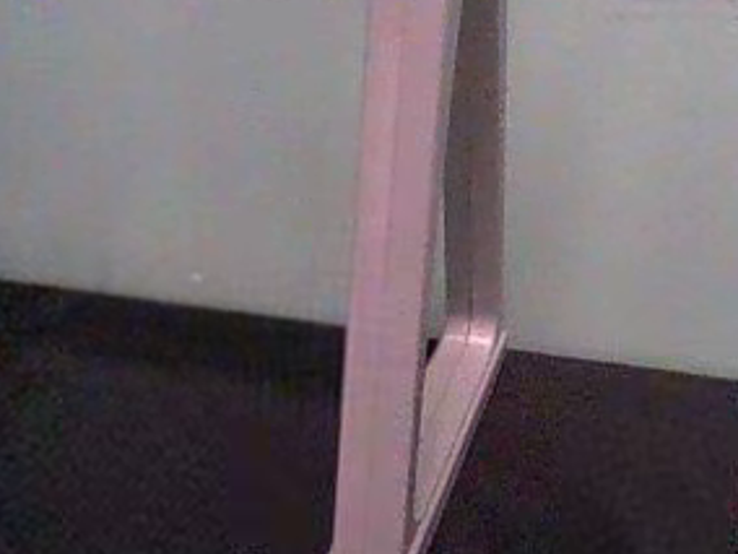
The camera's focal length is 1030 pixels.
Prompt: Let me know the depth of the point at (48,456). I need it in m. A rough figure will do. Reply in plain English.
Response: Looks like 0.37m.

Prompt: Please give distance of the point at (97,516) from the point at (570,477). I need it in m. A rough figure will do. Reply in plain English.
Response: Somewhere around 0.16m.

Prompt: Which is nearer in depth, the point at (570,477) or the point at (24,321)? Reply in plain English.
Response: The point at (570,477) sits closer.

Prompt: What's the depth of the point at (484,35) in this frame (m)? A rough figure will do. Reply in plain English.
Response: Estimated at 0.34m.

